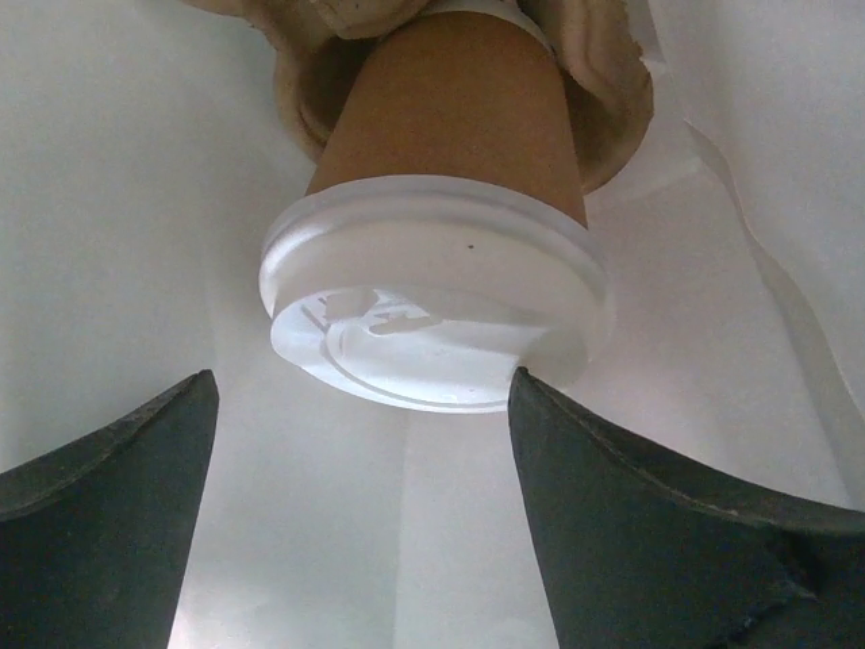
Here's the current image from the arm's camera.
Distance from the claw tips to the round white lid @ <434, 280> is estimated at 4 centimetres.
